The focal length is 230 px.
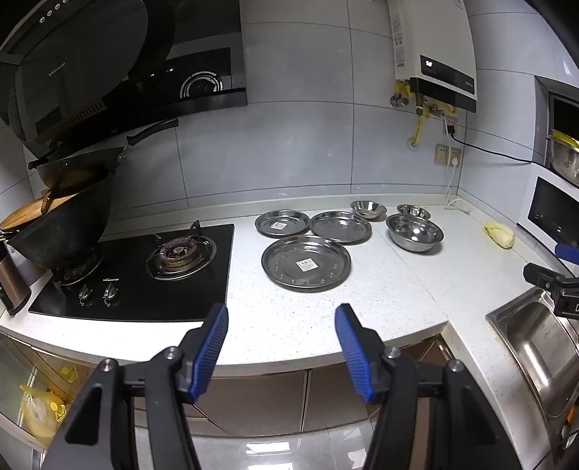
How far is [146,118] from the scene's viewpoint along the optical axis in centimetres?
52.0

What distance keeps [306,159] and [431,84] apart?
1.652ft

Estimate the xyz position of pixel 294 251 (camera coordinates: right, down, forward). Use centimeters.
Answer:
(1.3, 4.2, 58.0)

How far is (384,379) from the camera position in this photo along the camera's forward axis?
0.208 ft

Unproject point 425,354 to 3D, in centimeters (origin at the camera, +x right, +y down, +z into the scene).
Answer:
(31.5, 26.8, 40.9)

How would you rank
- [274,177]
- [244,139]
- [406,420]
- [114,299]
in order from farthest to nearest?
[274,177] > [244,139] > [114,299] > [406,420]

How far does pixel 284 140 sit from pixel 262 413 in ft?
2.626

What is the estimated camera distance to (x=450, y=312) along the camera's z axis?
368mm

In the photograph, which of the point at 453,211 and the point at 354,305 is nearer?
the point at 354,305

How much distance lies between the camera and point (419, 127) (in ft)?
2.167

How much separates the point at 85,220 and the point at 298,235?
57.4 cm

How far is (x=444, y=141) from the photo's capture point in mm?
742

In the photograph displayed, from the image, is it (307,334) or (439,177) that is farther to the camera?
(439,177)

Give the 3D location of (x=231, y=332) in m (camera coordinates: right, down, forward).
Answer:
(-0.100, 0.169, 0.364)

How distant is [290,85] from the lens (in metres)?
0.603

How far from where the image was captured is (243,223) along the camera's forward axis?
0.737m

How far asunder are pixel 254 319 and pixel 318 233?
332 mm

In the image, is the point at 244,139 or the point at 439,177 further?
the point at 439,177

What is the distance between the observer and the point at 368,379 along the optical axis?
0.064 meters

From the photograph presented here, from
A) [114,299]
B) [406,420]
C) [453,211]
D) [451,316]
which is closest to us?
[406,420]

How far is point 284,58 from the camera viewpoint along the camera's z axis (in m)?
0.553

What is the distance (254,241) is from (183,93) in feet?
1.576

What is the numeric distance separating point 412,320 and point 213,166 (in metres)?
0.692
